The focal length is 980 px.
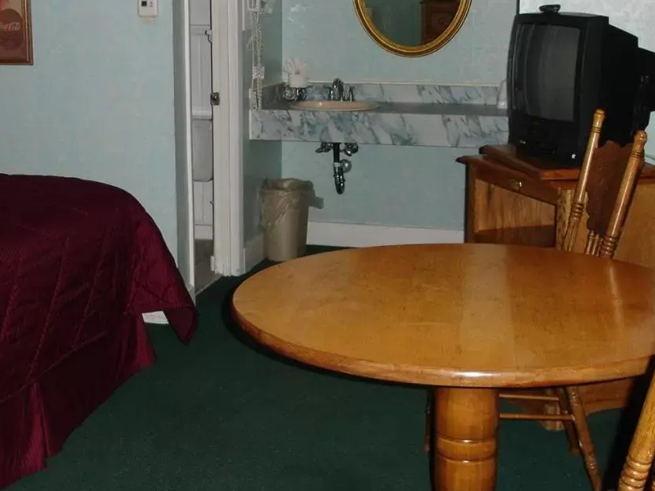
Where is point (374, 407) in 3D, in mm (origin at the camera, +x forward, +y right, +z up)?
(3299, 157, -539)

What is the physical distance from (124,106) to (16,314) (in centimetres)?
168

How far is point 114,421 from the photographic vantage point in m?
3.13

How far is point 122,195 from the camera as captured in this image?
331cm

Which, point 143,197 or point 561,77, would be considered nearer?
point 561,77

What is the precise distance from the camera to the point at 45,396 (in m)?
2.79

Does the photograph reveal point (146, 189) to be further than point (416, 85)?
No

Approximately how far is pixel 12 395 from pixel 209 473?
0.61 m

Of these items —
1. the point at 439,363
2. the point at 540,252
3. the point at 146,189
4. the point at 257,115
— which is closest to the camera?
the point at 439,363

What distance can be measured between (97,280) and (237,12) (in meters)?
1.94

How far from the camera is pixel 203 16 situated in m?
4.87

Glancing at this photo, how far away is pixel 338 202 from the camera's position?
18.1 ft

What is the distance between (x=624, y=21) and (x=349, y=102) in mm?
1722

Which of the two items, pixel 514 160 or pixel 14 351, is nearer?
pixel 14 351

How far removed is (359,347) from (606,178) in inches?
48.2

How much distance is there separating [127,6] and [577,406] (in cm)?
241

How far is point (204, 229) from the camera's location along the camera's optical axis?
5.28m

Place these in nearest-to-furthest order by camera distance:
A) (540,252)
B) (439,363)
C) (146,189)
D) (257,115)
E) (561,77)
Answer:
(439,363) < (540,252) < (561,77) < (146,189) < (257,115)

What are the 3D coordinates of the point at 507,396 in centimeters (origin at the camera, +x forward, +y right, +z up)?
(266, 48, -40)

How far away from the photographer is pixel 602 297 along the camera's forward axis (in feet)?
6.50

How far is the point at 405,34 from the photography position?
520 centimetres

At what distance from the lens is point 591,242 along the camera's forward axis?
8.88ft

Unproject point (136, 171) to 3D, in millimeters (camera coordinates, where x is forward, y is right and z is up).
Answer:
(4089, -800, 312)
